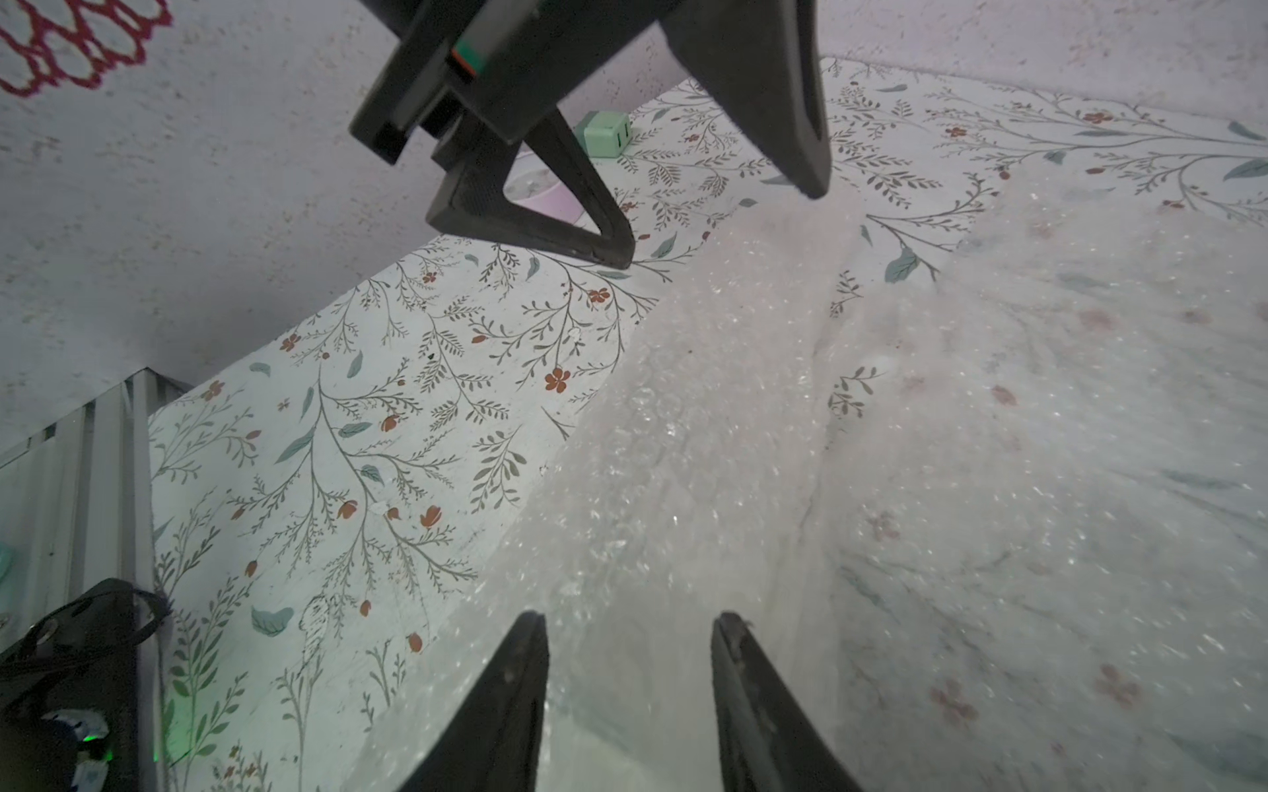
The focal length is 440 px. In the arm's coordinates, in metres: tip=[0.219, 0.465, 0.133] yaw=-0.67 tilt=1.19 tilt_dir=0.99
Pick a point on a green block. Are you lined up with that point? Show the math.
Green block: pixel (601, 130)
Where the gripper would land if it went straight down: (690, 716)
Gap right in the picture ≈ -0.043 m
Gap up in the picture ≈ 0.438 m
Picture right, in the arm's axes = (cos(yaw), sin(yaw)) = (cos(-0.67), sin(-0.67)) = (0.784, -0.621)
Picture up, in the arm's axes = (-sin(yaw), cos(yaw)) = (0.621, 0.784)
Move = gap right × picture right + gap up × picture up = -0.043 × (0.784, -0.621) + 0.438 × (0.621, 0.784) = (0.238, 0.370) m
Target = tip + move = (0.219, 0.465) + (0.238, 0.370) = (0.457, 0.835) m
Length of the move = √(0.238² + 0.370²) = 0.440 m
Lined up (within 0.02 m)? 0.440 ≥ 0.02, so no
